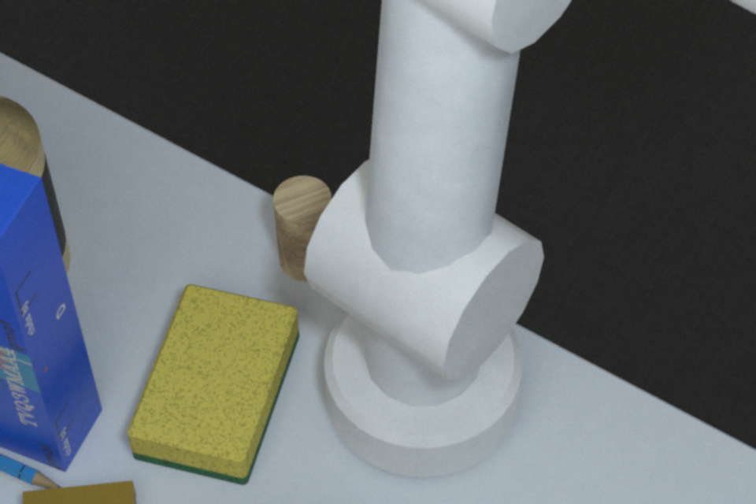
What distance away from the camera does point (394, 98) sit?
706 mm

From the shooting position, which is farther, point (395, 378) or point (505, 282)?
point (395, 378)

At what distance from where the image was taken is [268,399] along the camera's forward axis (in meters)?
0.875

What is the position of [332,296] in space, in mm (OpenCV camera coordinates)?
(-19, 19, 806)

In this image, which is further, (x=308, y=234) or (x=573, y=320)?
(x=573, y=320)

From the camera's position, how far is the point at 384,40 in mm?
696

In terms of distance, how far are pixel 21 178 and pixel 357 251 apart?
0.141m

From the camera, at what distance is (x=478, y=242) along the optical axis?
30.18 inches

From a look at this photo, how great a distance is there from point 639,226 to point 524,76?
0.754ft

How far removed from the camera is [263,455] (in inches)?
34.58

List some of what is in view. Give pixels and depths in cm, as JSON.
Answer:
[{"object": "sponge", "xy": [214, 384], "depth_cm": 87.2}]

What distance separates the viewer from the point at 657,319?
185.4cm

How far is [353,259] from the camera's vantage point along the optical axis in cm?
78.4

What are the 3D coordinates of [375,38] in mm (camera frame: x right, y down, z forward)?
(-3, -236, 2073)

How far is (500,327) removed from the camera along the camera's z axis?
0.811 m

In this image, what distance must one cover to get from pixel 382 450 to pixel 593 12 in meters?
1.309

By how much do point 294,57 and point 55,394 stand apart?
126.0cm

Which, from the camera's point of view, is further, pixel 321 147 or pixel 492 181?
pixel 321 147
